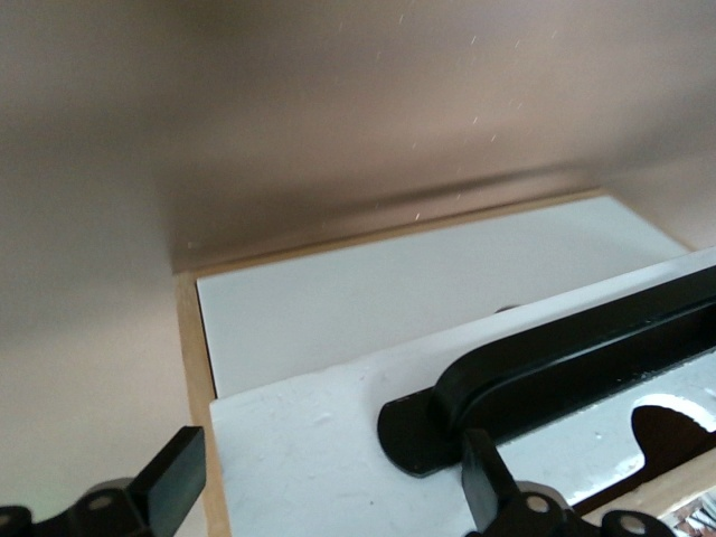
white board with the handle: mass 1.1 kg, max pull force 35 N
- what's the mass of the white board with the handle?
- Its mass is 1.1 kg.
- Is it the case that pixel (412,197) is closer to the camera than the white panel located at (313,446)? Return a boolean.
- False
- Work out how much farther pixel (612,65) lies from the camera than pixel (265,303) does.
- 4.0 centimetres.
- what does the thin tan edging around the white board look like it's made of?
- The edging looks like it's made of wood.
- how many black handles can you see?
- There is one black handle.
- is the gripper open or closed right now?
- The gripper is open, with its two jaws spread apart.
